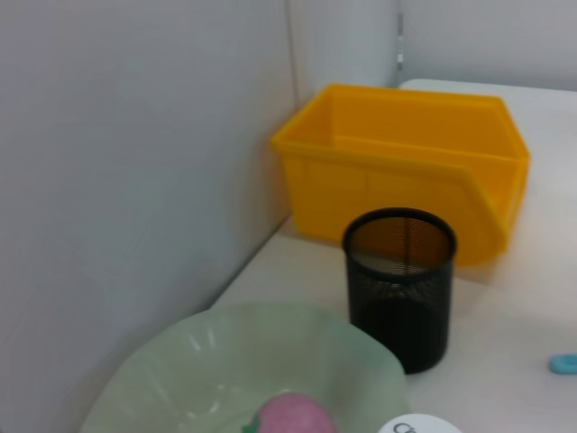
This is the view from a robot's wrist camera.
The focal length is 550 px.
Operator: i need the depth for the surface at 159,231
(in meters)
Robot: 0.437 meters
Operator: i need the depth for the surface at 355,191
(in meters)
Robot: 0.510 meters
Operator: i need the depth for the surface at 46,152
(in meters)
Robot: 0.333 meters
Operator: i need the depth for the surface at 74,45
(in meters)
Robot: 0.330 meters
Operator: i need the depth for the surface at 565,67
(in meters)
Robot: 0.808 meters
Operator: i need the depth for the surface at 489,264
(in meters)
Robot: 0.519 meters
